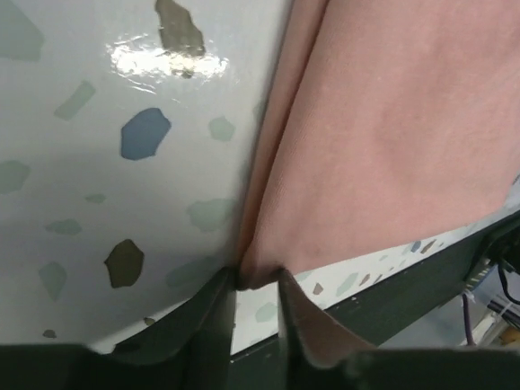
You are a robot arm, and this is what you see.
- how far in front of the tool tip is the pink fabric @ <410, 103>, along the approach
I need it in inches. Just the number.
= 1.6
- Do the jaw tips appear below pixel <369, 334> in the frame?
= no
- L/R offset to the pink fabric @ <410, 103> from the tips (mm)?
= right by 61
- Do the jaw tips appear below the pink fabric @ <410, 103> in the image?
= yes
